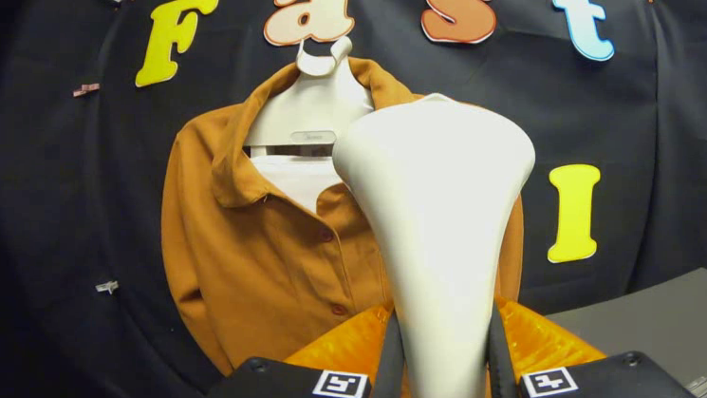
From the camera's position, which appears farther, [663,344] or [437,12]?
[437,12]

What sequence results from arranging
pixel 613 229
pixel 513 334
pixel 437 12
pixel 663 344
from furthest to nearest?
1. pixel 613 229
2. pixel 437 12
3. pixel 663 344
4. pixel 513 334

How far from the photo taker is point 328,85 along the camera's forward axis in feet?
1.055

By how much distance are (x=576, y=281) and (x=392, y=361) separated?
96.9 cm

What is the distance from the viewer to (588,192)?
70.0cm

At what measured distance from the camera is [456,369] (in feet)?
0.331

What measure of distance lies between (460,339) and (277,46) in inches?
30.64

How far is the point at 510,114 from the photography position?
0.687 m

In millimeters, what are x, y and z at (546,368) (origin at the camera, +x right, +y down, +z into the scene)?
(52, 63, 69)

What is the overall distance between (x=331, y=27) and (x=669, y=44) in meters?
1.099

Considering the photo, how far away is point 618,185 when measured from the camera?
2.243 feet

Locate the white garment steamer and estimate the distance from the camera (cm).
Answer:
(439, 209), 11.1 cm

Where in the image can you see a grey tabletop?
[687, 332]

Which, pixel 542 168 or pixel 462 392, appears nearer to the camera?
pixel 462 392

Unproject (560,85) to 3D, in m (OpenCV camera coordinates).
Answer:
(0.541, -0.348, 0.645)

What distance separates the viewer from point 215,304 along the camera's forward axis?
32.3 centimetres

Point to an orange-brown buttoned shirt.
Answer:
[259, 246]

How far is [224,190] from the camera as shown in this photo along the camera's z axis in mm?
304

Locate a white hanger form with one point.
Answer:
(306, 104)

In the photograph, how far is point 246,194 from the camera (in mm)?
288

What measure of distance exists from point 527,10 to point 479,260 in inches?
34.83
